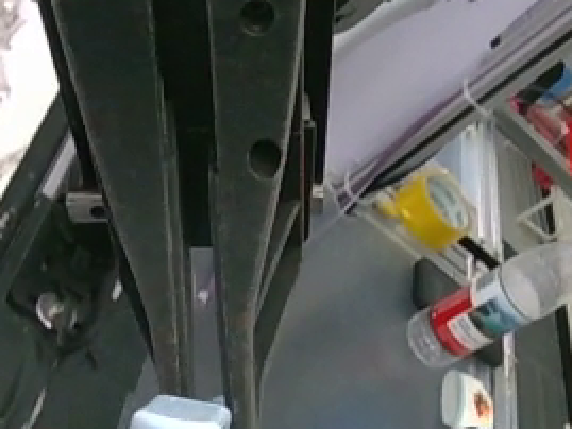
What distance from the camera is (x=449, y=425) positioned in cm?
84.5

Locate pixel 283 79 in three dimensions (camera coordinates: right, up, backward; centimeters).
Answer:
(-0.1, 3.0, -19.6)

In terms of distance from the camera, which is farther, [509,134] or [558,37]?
[509,134]

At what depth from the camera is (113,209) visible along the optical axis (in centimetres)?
20.4

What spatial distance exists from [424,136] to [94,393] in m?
0.461

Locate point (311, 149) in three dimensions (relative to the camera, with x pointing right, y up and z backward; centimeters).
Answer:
(0.7, 1.8, -24.1)

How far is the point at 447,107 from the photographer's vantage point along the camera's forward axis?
2.818ft

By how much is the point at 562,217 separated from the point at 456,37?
2.720 meters

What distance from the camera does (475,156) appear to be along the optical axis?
1.249 m

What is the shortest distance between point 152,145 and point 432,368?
29.13 inches

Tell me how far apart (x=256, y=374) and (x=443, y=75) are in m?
0.682

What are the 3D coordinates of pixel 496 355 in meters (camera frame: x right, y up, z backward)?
(0.245, -0.165, -0.964)

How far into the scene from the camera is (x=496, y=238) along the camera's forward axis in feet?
3.781

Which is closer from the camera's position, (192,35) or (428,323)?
(192,35)

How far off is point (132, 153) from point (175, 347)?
0.158 ft

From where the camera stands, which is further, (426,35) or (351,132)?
(351,132)

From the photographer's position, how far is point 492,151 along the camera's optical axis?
1.295m

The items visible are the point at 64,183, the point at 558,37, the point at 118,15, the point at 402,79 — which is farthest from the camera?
the point at 402,79

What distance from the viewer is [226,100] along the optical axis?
7.74 inches

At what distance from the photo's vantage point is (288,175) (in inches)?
9.31

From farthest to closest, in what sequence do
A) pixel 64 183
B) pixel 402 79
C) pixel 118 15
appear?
pixel 402 79, pixel 64 183, pixel 118 15

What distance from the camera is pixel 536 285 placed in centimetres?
79.8

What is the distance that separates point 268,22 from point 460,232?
860 millimetres
